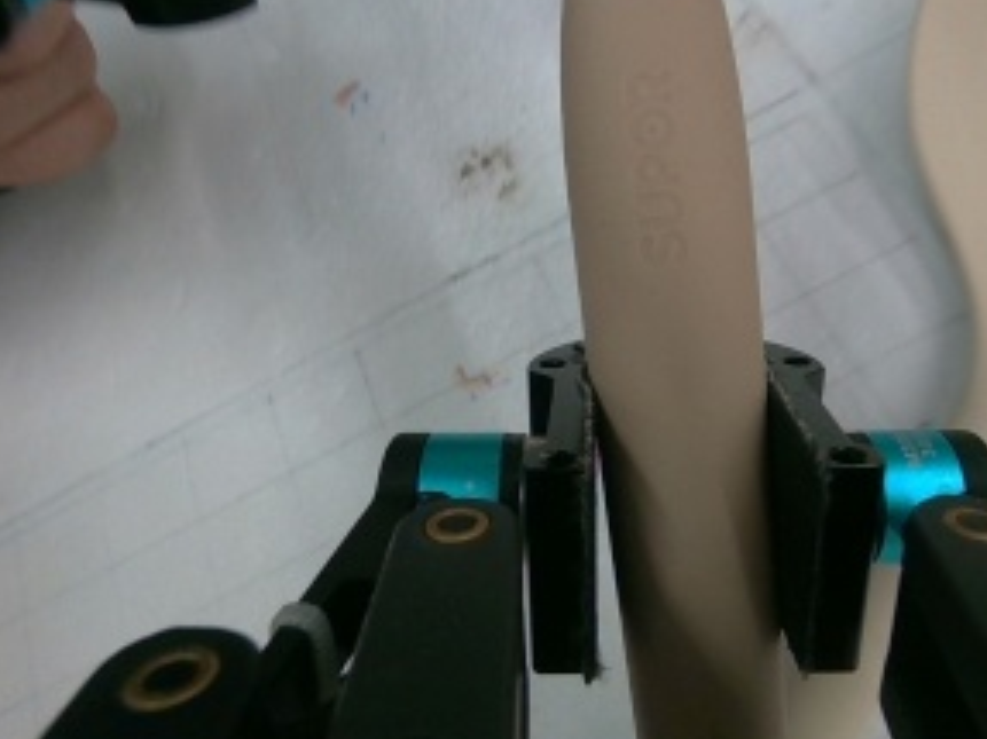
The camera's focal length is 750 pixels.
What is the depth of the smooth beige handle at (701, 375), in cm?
8.6
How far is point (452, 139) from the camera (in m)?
0.193
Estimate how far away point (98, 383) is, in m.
0.192
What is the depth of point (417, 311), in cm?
17.7
